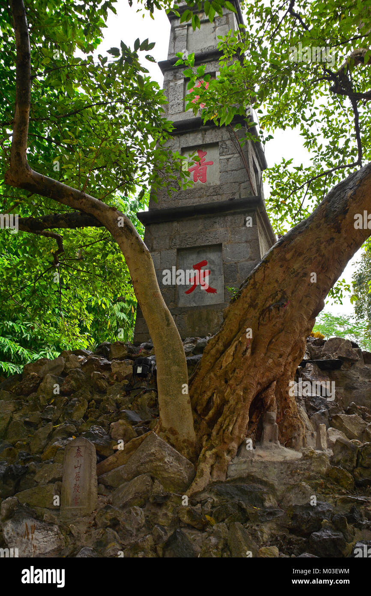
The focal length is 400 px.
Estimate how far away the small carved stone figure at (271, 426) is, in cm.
422.3
